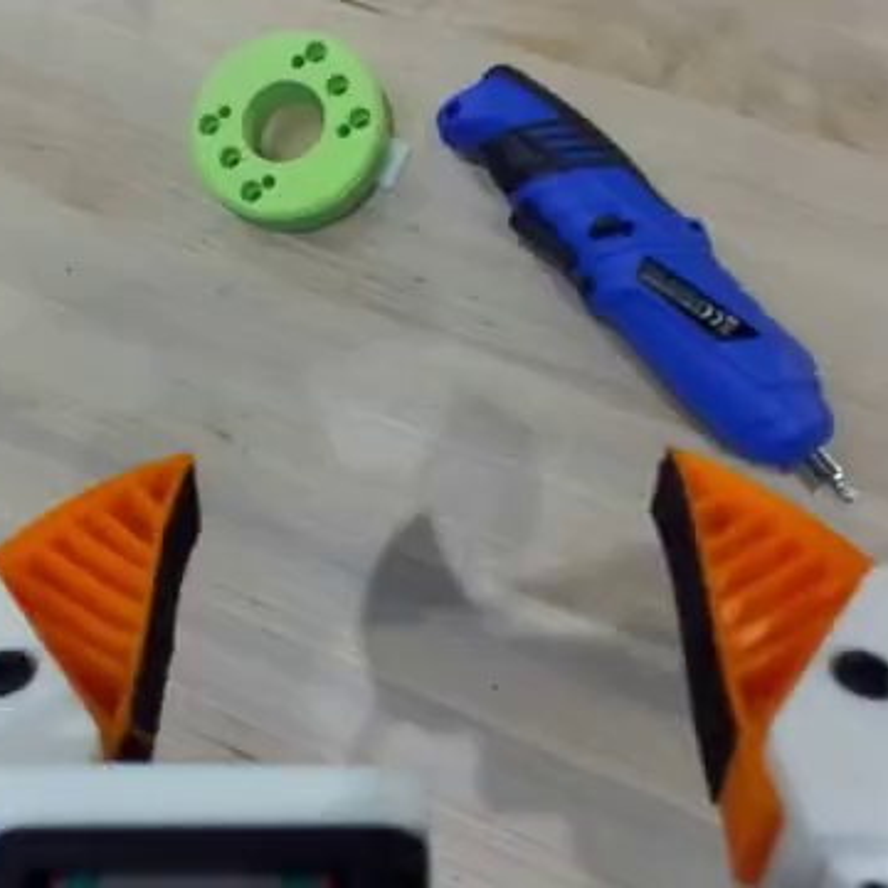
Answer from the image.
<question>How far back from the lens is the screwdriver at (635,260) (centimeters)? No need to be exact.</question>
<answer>35 centimeters</answer>
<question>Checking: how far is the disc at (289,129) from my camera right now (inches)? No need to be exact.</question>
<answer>16 inches</answer>
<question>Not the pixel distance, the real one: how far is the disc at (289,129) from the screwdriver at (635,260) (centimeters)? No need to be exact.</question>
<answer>18 centimeters</answer>
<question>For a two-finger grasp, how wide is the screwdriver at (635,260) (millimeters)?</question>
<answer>49 millimeters</answer>
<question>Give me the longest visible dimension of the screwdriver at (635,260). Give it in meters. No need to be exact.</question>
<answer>0.22 meters</answer>
